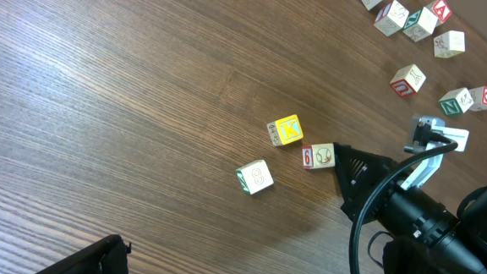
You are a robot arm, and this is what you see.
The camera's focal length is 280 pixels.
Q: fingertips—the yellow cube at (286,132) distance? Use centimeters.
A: Close to 24 cm.
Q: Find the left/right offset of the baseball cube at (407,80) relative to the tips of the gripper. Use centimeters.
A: It's 21 cm right.
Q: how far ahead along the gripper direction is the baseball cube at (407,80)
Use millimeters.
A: 316 mm ahead.
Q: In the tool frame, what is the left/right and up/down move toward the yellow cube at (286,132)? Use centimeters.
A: Move 3 cm right and 5 cm down.
